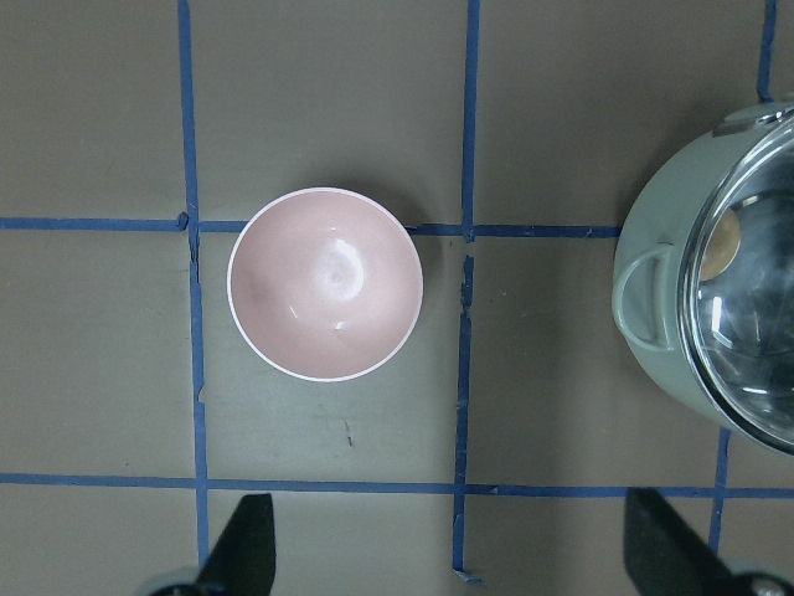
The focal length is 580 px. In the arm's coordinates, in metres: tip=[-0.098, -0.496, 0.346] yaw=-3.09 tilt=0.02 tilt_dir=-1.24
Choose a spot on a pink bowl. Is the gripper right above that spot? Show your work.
Pink bowl: at (324, 279)
Spot straight below the gripper: (419, 326)
Offset right in the picture ≈ -0.082 m
Offset up in the picture ≈ 0.044 m
Picture right, in the arm's axes = (cos(yaw), sin(yaw)) = (cos(-3.09), sin(-3.09)) = (-0.999, -0.052)
Picture up, in the arm's axes = (-sin(yaw), cos(yaw)) = (0.052, -0.999)
Move = offset right * picture right + offset up * picture up = -0.082 * (-0.999, -0.052) + 0.044 * (0.052, -0.999) = (0.084, -0.040) m
Target = tip + move = (-0.098, -0.496) + (0.084, -0.040) = (-0.014, -0.536) m
Distance to move = sqrt(0.084^2 + (-0.040)^2) = 0.093 m
Lined up (within 0.02 m)? 0.093 >= 0.02, so no
